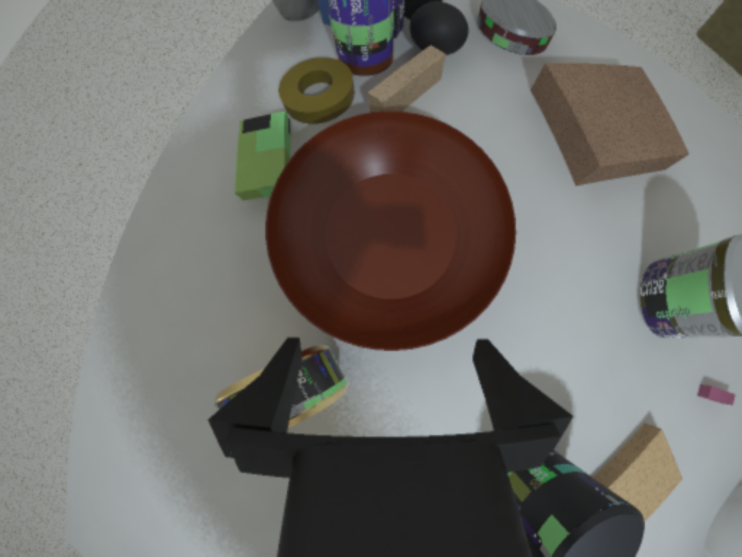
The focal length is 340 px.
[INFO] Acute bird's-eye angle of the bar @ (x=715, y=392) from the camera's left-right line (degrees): 19
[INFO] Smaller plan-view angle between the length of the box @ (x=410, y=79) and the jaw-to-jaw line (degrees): 47
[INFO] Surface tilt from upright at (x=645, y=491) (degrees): 90
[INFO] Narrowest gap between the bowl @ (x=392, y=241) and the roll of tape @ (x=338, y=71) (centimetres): 4
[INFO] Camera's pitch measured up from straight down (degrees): 9
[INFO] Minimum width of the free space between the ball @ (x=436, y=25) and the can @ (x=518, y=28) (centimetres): 3
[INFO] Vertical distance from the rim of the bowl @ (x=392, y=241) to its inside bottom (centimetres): 4
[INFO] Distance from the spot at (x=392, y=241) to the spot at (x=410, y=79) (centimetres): 14
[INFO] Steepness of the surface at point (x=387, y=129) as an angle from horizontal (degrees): 52
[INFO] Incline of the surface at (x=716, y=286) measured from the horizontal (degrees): 90
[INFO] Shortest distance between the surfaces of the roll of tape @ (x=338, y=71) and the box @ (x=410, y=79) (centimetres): 2
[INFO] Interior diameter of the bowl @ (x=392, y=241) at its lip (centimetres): 17
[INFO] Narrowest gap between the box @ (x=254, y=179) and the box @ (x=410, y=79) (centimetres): 7
